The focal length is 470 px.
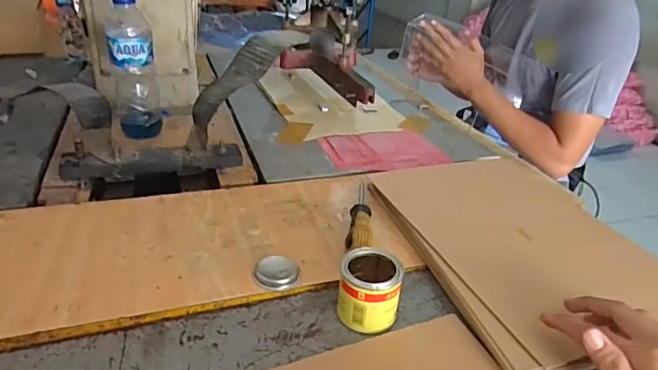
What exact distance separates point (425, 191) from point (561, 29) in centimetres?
66.6

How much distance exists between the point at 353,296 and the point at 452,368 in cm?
10.1

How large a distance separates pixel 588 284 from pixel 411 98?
64.9cm

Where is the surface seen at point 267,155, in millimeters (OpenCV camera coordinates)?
(-98, -46, 746)

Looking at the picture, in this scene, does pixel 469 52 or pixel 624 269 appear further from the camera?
pixel 469 52

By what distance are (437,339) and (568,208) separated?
0.922 feet

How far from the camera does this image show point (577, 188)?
1.222 meters

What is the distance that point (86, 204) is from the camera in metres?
0.584

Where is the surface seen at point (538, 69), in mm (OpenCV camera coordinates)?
(479, -262, 1078)

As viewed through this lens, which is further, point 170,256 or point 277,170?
point 277,170

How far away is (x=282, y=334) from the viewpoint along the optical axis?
43.0 cm

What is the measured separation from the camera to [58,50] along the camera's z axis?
1.258 metres

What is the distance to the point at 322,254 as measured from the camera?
52.6cm

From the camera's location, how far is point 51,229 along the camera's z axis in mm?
535

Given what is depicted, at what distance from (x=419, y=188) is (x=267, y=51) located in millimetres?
351

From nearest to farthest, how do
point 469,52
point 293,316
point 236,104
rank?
point 293,316 → point 236,104 → point 469,52

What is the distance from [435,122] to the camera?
35.82 inches

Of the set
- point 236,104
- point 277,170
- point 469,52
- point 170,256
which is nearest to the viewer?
point 170,256

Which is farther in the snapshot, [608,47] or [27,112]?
[608,47]

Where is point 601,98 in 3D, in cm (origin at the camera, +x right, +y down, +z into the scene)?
(56.9, -18.1, 98.8)

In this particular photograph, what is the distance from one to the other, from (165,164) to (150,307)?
28.3 centimetres

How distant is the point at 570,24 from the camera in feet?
3.377

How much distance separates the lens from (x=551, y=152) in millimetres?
1012
